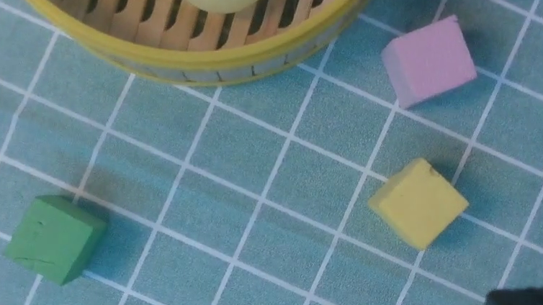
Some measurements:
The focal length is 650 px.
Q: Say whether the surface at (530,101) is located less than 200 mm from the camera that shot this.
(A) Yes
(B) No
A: (B)
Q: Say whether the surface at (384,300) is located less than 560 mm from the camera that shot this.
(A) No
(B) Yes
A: (B)
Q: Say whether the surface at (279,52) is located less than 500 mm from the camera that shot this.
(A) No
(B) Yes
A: (B)
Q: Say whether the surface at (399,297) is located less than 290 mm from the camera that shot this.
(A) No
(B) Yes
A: (A)
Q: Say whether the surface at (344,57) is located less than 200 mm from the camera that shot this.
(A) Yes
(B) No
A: (B)
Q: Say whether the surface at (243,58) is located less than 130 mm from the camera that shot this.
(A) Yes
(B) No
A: (B)
